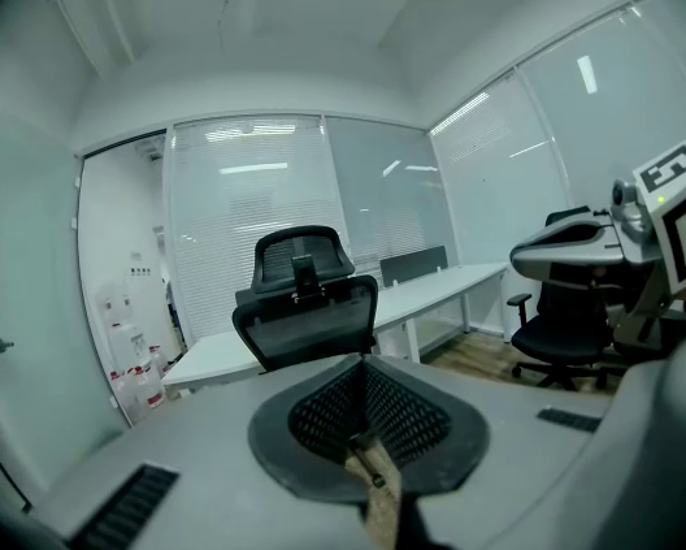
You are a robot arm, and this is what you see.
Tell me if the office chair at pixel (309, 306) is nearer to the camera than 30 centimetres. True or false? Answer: false
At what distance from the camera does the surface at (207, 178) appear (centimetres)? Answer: 122.0
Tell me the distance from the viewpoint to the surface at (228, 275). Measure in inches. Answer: 51.2
